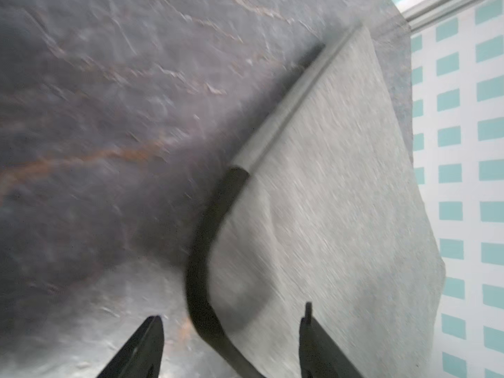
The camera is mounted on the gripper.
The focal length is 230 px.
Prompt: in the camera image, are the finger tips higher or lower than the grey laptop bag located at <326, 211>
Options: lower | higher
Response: lower

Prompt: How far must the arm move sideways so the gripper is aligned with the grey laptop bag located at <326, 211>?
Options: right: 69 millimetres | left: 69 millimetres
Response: right: 69 millimetres

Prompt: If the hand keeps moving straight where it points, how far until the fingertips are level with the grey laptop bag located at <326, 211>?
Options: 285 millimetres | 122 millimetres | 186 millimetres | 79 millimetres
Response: 79 millimetres

